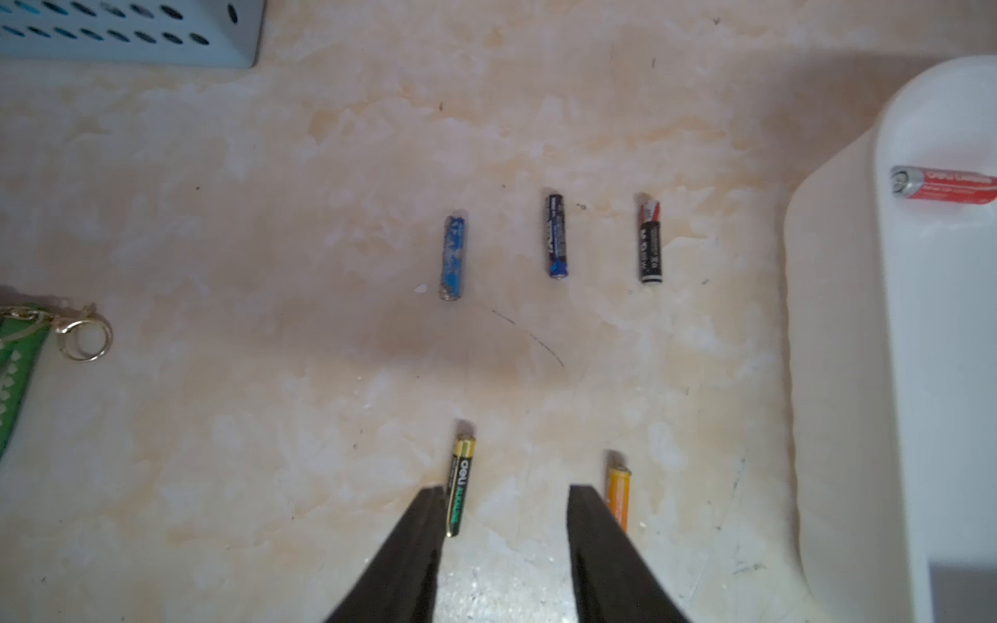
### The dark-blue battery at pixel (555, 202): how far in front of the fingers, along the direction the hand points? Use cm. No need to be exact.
13 centimetres

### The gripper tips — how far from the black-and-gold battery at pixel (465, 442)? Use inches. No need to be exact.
3 inches

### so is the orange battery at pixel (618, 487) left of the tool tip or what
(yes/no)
no

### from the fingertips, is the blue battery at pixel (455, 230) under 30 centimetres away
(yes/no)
yes

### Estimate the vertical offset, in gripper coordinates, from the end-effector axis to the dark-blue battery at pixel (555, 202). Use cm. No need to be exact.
up: 5 centimetres

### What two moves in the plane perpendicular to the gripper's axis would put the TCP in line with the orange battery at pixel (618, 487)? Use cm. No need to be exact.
right: 6 centimetres, down: 6 centimetres

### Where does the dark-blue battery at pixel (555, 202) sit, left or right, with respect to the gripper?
right

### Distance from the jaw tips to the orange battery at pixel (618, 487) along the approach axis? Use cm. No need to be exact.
5 centimetres

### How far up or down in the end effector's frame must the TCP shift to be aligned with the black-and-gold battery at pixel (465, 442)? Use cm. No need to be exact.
down: 5 centimetres

